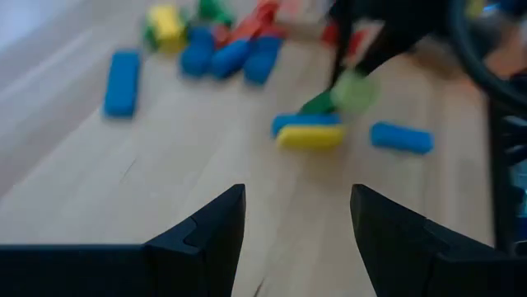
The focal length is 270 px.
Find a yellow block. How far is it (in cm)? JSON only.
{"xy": [311, 137], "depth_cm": 29.9}
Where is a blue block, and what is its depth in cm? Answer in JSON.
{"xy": [392, 136], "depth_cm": 33.0}
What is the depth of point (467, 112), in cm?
40.0
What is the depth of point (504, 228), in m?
0.304
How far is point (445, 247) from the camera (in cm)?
5.8
